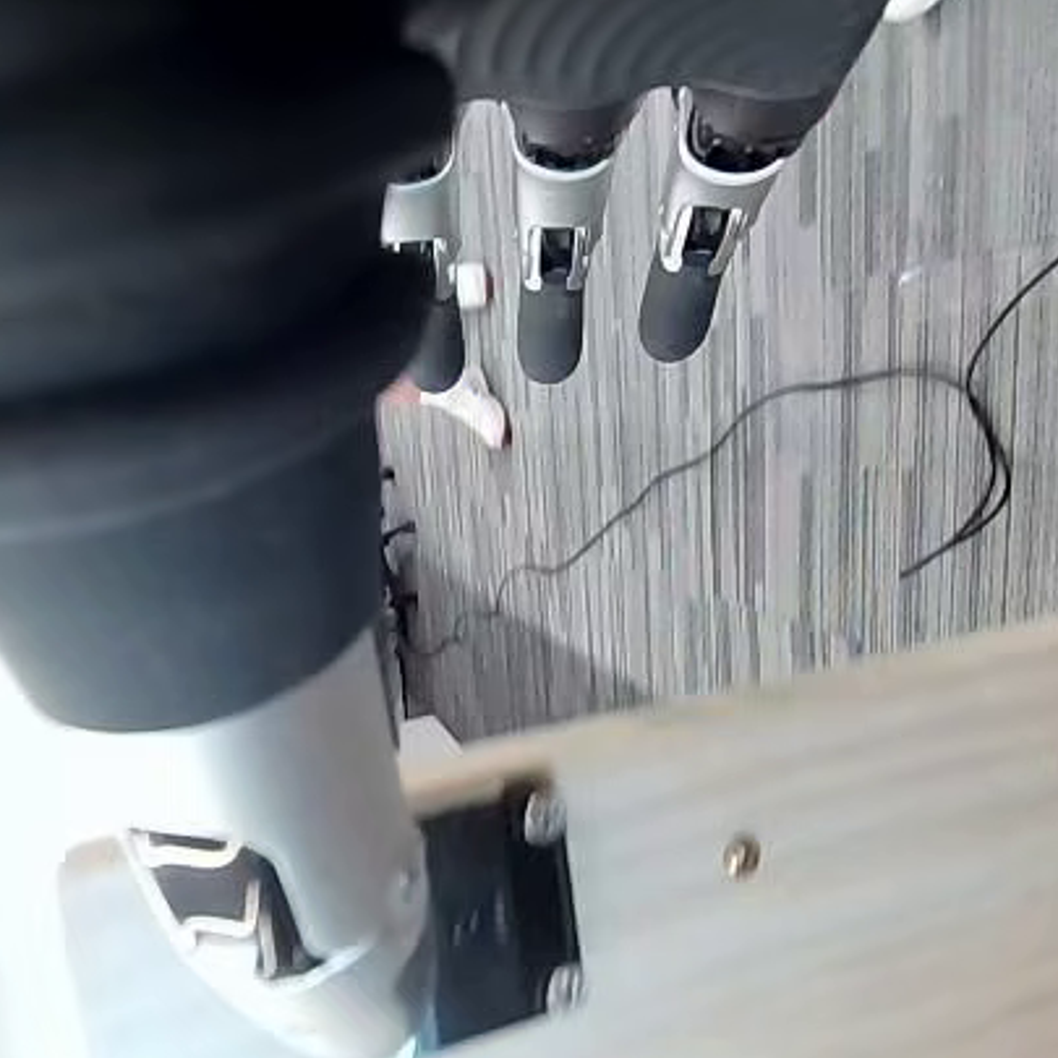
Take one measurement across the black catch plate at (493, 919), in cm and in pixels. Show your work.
Real size ≈ 4.3 cm
Endpoints: (479, 796), (506, 1027)
Size in pixels = √((506 - 479)² + (1027 - 796)²) = 233 px
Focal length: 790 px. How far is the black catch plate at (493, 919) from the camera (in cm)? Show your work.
Depth = focal length × real size / size in pixels = 790 × 4.3 / 233 = 14.6 cm
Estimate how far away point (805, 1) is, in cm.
6.7
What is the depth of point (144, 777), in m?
0.07
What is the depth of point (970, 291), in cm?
82.8
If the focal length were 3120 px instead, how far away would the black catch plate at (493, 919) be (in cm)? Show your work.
Depth = focal length × real size / size in pixels = 3120 × 4.3 / 233 = 57.6 cm
